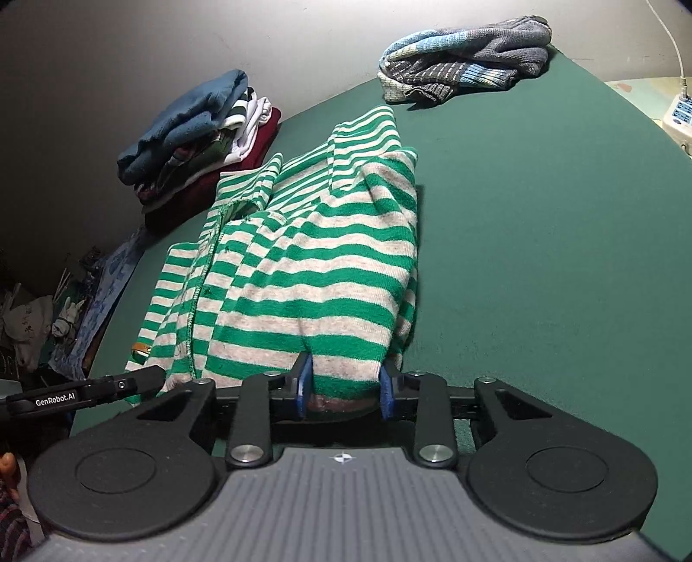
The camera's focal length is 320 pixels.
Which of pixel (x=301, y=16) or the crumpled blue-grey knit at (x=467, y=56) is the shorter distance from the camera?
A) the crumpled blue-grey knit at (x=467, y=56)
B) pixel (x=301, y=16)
A)
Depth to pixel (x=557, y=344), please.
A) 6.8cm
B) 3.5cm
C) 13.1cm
C)
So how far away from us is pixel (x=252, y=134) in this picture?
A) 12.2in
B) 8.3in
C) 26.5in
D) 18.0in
D)
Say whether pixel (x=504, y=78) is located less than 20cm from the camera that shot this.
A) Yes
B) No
B)
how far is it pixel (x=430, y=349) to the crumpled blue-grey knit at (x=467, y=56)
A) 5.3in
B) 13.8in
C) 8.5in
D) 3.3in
B)
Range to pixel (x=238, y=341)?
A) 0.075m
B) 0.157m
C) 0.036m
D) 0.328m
B)
